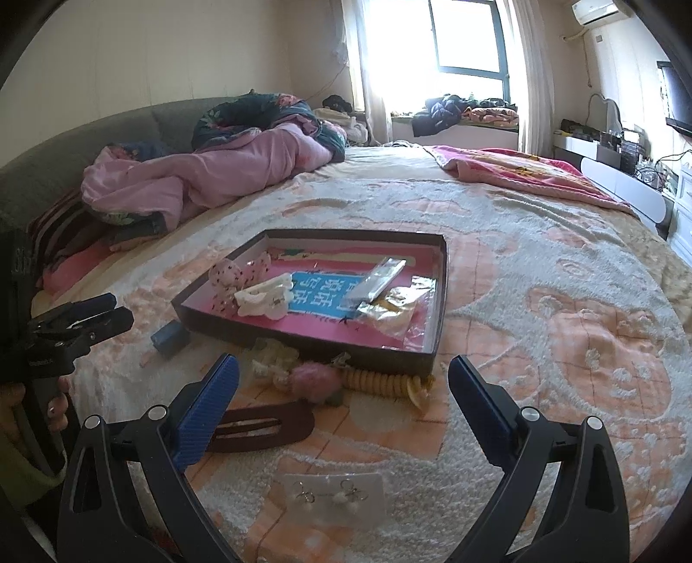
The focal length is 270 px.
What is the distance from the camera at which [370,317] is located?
9.85 inches

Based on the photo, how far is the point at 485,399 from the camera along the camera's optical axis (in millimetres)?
74

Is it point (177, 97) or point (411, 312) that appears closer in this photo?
point (411, 312)

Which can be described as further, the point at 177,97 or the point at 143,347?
the point at 177,97

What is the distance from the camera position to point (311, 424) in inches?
6.97

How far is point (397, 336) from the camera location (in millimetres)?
235

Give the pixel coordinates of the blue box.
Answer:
(168,338)

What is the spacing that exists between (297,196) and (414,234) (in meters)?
0.476

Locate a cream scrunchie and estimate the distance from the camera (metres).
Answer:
(274, 353), 0.215 metres

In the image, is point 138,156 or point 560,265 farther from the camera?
point 138,156

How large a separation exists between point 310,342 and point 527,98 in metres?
2.995

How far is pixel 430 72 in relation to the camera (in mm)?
2323

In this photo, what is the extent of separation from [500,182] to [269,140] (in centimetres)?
79.2

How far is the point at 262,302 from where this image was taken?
0.272 m

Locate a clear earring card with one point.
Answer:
[334,498]

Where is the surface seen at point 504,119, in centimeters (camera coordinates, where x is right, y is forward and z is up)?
(166.3, 197.0, 170.0)

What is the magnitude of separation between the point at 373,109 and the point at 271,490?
2822 mm

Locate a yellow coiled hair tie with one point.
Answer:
(383, 383)

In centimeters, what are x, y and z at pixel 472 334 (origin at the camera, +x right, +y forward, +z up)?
(13.0, 24.0, -5.0)

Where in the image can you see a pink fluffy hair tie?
[315,381]

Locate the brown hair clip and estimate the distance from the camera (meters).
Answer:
[259, 427], 0.174 meters

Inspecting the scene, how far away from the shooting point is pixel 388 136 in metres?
2.369

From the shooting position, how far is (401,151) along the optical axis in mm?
1365
